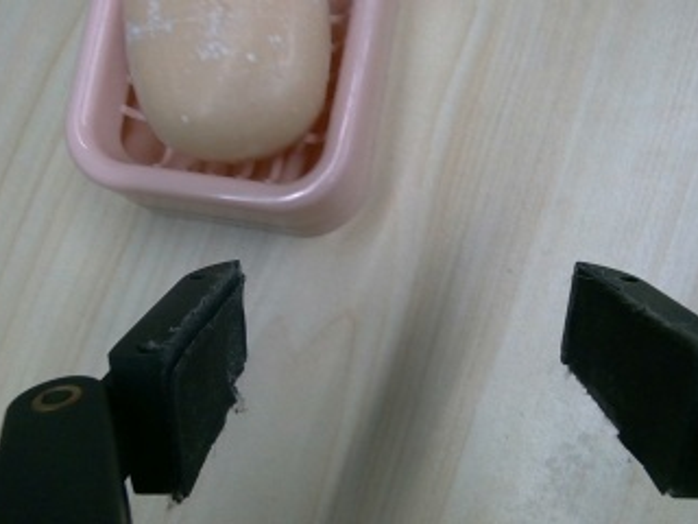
does point [299, 450] exceed 10 cm in distance from the camera -> yes
does point [393, 234] exceed 8 cm in distance from the camera -> yes
does point [129, 365] exceed 10 cm in distance from the camera -> no
does point [247, 51] exceed 5 cm in distance from the camera -> yes
does point [267, 442] exceed 7 cm in distance from the camera -> yes
does point [679, 49] exceed 8.3 cm in distance from the camera -> yes
How far off is point [175, 90] from whoever took this picture? Use centimetres. Leave out the unit. -> 12.4
So how far is point [129, 365] from point [175, 90]? Use centimetres. Leave out the unit. -> 8.3
